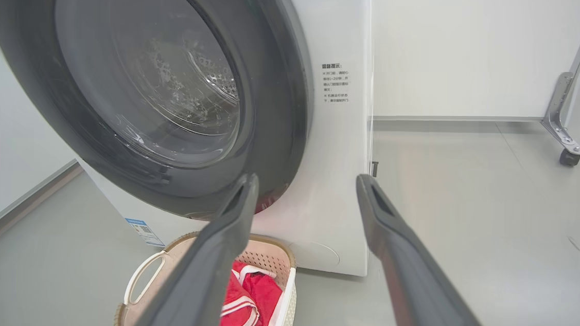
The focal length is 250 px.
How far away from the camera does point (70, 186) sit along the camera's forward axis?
1.045 metres

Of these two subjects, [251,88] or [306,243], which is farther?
[306,243]

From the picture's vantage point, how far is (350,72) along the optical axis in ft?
0.897

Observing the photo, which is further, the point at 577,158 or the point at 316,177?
the point at 577,158

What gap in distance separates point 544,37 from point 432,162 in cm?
43.1

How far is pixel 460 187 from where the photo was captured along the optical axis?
0.661 meters

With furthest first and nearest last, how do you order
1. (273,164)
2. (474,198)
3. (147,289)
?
1. (474,198)
2. (147,289)
3. (273,164)

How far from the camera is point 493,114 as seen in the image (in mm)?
785

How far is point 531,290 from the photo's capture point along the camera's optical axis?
16.64 inches

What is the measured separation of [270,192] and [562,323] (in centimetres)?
54.1

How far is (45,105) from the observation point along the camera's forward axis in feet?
1.283

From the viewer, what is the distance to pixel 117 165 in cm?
45.1

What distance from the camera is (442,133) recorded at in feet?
2.904

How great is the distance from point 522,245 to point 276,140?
1.907ft

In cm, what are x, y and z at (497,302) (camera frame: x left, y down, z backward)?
(-37.8, 25.3, -42.0)

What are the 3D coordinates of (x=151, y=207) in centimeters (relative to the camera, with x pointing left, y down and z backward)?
(29.2, 9.5, -52.7)

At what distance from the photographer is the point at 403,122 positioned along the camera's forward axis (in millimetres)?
986

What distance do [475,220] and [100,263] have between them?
980mm

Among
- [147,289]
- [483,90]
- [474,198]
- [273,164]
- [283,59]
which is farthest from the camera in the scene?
[483,90]

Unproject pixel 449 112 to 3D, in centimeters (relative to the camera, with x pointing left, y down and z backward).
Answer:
(-52.6, -16.6, -82.1)

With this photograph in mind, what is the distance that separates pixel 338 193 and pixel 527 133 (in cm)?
84.7

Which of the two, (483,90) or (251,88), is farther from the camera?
(483,90)

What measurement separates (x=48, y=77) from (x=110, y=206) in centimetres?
62.4
